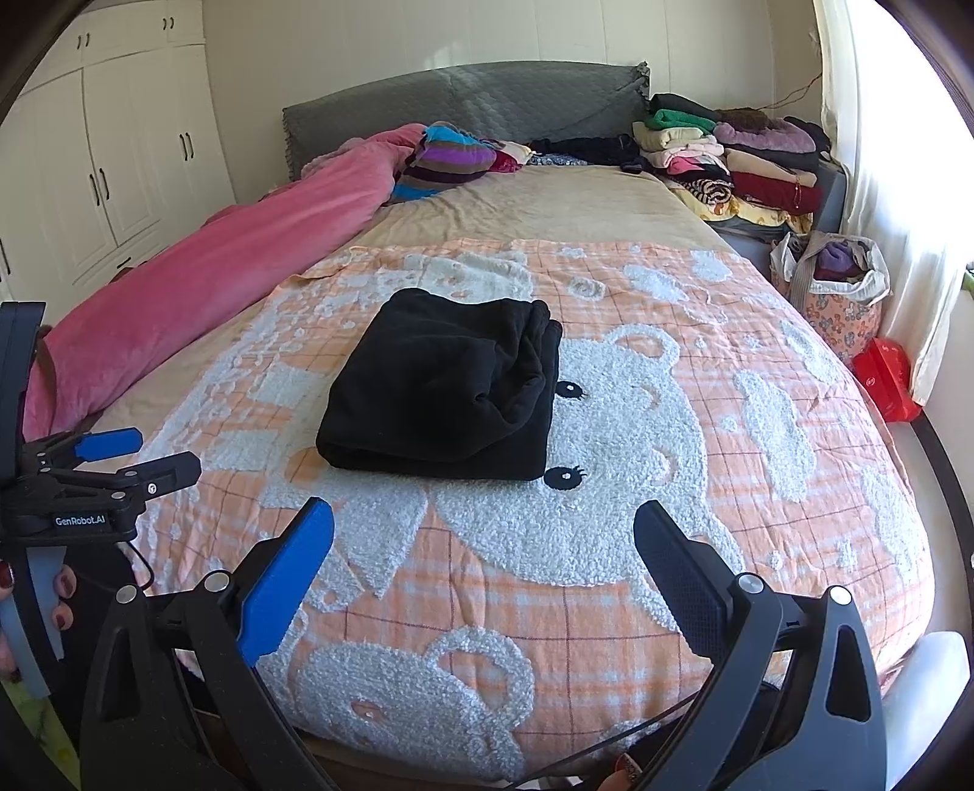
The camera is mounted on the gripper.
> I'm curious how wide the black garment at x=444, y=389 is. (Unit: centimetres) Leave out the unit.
19.8
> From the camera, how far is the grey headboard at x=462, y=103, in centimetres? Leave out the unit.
154.7
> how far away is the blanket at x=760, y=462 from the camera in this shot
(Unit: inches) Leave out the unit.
10.9
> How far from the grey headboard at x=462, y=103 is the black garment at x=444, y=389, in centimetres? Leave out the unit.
203.4
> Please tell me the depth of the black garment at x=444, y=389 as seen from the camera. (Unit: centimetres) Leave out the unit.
28.5
